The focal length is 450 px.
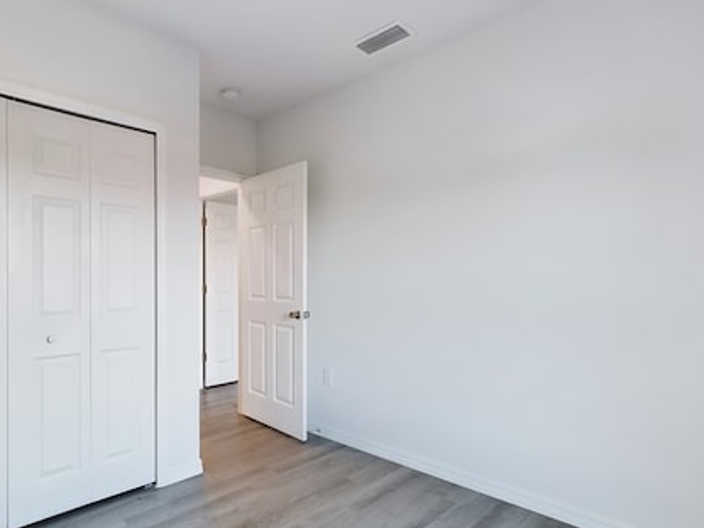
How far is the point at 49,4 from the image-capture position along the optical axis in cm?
201

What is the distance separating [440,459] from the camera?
2.87m

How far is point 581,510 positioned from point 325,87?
9.79 feet

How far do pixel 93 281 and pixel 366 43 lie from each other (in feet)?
6.91

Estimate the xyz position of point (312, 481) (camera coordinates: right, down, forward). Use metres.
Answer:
(-0.25, 1.28, 2.67)

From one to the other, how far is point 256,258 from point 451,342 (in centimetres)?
168

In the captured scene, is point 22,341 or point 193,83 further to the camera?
point 193,83

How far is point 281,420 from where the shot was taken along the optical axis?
3446 mm

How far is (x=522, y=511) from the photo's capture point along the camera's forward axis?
250 cm

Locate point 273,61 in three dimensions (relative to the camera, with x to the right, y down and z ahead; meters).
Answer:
(-0.54, -1.33, 2.94)

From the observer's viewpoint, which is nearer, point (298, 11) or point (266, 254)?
point (298, 11)

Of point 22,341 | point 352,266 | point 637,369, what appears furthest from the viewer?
point 352,266

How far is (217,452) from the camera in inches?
118

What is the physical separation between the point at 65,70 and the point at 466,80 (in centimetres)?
220

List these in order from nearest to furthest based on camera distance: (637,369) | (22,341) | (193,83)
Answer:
1. (22,341)
2. (637,369)
3. (193,83)

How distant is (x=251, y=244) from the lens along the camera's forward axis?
3.69 m

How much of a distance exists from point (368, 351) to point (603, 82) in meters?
2.01

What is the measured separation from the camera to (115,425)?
2.25 metres

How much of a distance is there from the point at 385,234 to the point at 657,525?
6.43 feet

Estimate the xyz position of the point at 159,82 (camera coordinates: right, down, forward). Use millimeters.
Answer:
(-1115, -1050, 2475)

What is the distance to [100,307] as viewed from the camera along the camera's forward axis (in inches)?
86.2

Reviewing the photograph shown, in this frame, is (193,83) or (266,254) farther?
(266,254)

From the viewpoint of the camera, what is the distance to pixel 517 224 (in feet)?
8.50
